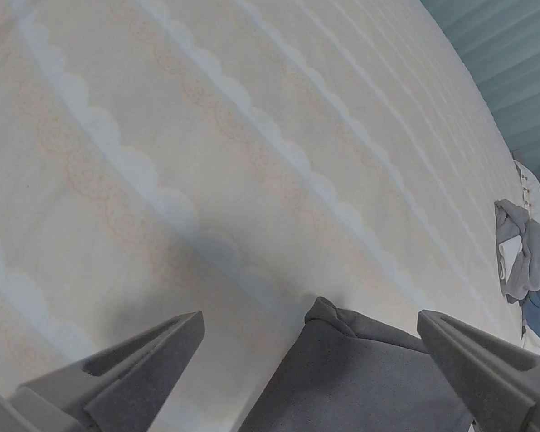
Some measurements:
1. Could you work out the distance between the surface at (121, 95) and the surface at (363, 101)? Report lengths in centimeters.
20
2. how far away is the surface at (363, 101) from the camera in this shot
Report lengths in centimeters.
20
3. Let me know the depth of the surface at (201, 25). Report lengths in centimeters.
14
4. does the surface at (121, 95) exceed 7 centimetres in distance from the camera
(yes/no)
Yes
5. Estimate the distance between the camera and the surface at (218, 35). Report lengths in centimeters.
14
